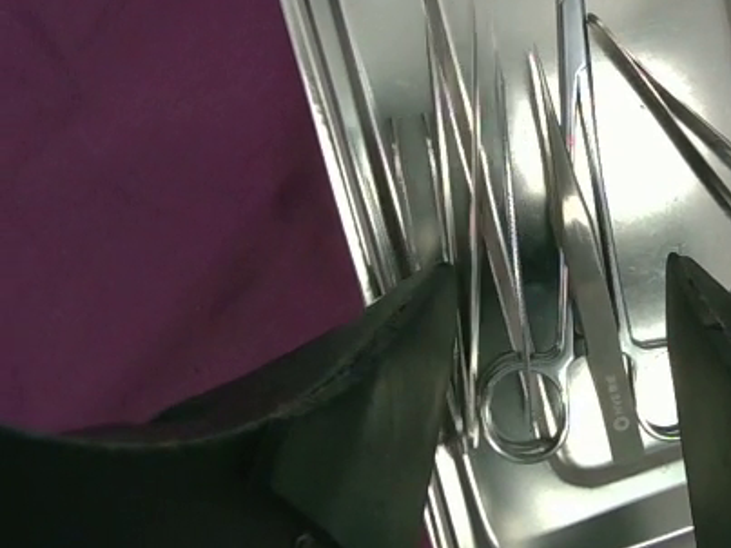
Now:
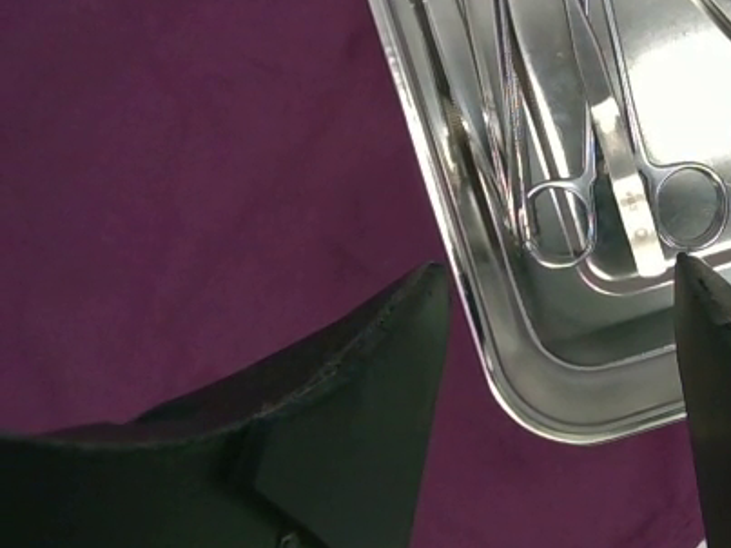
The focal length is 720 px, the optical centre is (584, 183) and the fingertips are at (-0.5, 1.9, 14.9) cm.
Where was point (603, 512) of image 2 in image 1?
out of view
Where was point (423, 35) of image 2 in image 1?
[376, 185]
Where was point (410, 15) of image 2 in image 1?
[363, 156]
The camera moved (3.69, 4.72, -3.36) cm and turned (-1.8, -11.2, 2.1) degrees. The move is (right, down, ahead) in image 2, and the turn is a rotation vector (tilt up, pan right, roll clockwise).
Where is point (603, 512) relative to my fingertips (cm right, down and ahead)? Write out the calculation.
Match in image 1: out of view, so can't triangulate
Estimated depth: about 26.4 cm
Right of the camera = (x - centre x) * depth / focal length = (603 - 584) * 26.4 / 720 = 0.7 cm
Down from the camera = (y - centre y) * depth / focal length = (512 - 183) * 26.4 / 720 = 12.1 cm
From the fingertips = (right, down, depth) - fingertips = (0.7, 12.1, 26.4) - (-0.5, 1.9, 14.9) = (1.2, 10.2, 11.5) cm
Between the fingers? no
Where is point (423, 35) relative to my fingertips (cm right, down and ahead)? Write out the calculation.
Match in image 1: (376, 185)
Lens distortion: small
Corrected for the turn = (376, 185) rotated by (1.8, 11.2, -2.1) degrees = (522, 167)
Disparity in y = 167 - 35 = 132 px
Pixels from centre = 167 - 183 = -16 px
Depth = (focal length * move down - pixels from centre * move ahead) / disparity = (720 * 4.72 - (-16) * (-3.36)) / 132 = (3398.4 - 53.76) / 132 = 3344.64 / 132 = 25.3 cm
Right of the camera = (x - centre x) * depth / focal length = (423 - 584) * 25.3 / 720 = -5.7 cm
Down from the camera = (y - centre y) * depth / focal length = (35 - 183) * 25.3 / 720 = -5.2 cm
From the fingertips = (right, down, depth) - fingertips = (-5.7, -5.2, 25.3) - (-0.5, 1.9, 14.9) = (-5.2, -7.1, 10.4) cm
Between the fingers? no
